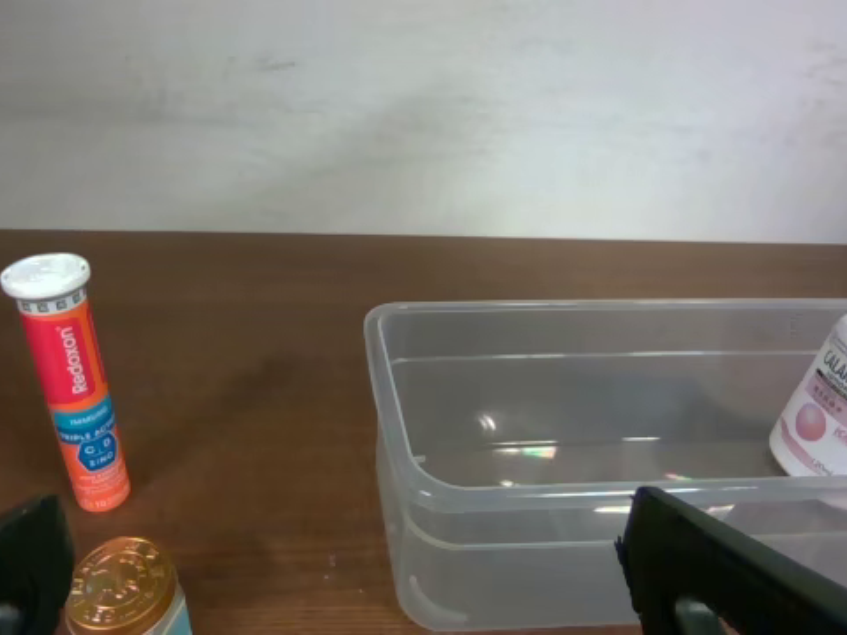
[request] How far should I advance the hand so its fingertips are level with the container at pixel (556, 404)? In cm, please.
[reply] about 21.3 cm
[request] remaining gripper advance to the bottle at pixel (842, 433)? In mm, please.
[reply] about 168 mm
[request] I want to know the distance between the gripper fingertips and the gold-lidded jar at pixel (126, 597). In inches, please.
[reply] about 6.1 in
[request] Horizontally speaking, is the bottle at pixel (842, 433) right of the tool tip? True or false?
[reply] true
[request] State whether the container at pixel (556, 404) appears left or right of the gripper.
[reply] right
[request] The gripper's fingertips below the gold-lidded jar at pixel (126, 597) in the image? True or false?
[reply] false
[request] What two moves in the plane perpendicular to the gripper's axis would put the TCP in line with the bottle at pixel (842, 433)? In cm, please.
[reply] 25.4 cm to the right / 11.0 cm down
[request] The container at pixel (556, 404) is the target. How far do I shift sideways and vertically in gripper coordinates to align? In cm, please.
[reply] 12.1 cm to the right / 12.4 cm down
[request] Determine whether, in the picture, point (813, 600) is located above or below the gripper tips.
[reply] below
